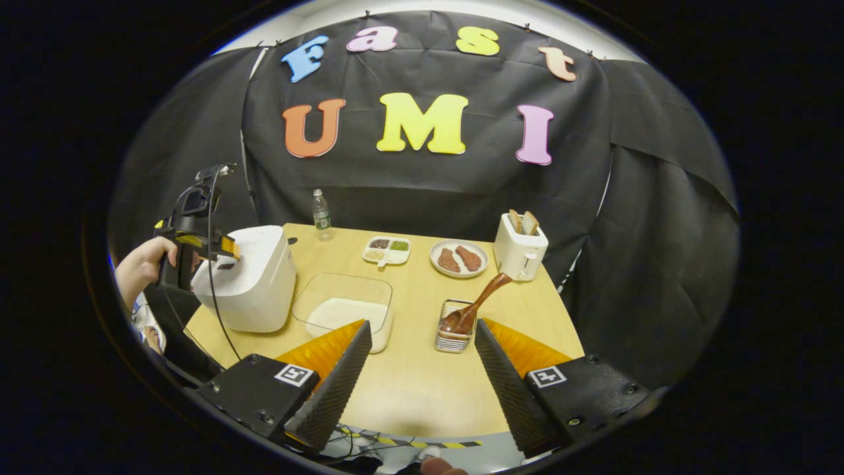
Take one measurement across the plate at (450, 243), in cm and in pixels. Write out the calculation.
Physical size: about 20.7 cm
Edges: (430, 253), (487, 264)
Size in the image = sqrt((487 - 430)^2 + (264 - 253)^2) = 58 px
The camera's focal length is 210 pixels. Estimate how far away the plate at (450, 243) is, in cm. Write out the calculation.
Depth = focal length * physical size / size in the image = 210 * 20.7 / 58 = 74.9 cm
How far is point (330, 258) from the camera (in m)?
0.703
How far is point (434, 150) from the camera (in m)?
0.802
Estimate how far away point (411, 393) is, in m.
0.309
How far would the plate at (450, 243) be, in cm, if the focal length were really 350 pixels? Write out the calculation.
Depth = focal length * physical size / size in the image = 350 * 20.7 / 58 = 124.9 cm
